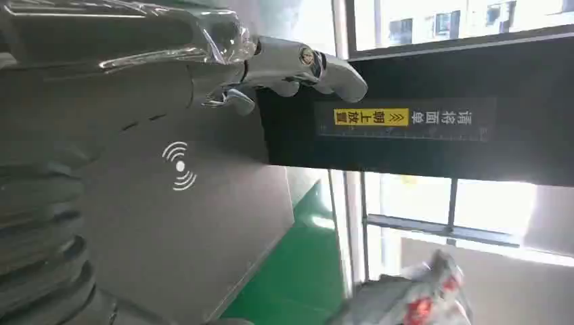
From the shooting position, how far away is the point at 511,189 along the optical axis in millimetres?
1500

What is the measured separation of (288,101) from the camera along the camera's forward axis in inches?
15.30
